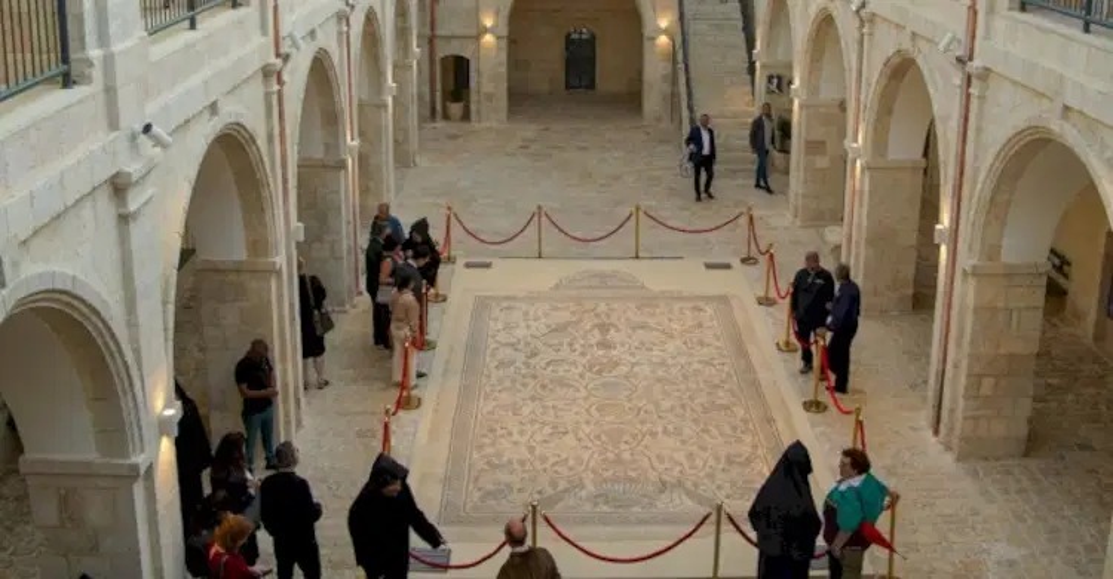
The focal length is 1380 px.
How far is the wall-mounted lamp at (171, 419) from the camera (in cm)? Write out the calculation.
Edges: (176, 396), (167, 436)
Real size ≈ 28.9 cm
Size in pixels = √((176 - 167)² + (436 - 396)²) = 41 px
Depth = focal length · real size / size in pixels = 1380 · 28.9 / 41 = 972.7 cm
